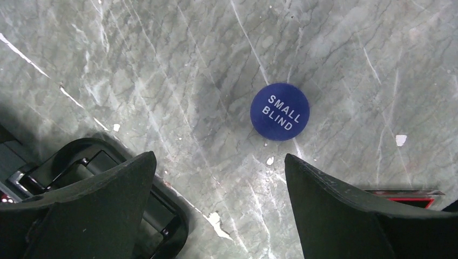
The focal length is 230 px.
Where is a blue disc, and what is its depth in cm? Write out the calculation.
Pixel: (280, 110)
Opposite edges: (250, 111), (309, 111)
Span in the image = 309 - 250 = 59 px
Actual span ≈ 4.7 cm
Depth = focal length · actual span / span in the image = 230 · 4.7 / 59 = 18.3 cm
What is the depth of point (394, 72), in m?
0.177
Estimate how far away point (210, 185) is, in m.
0.217
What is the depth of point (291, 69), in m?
0.185
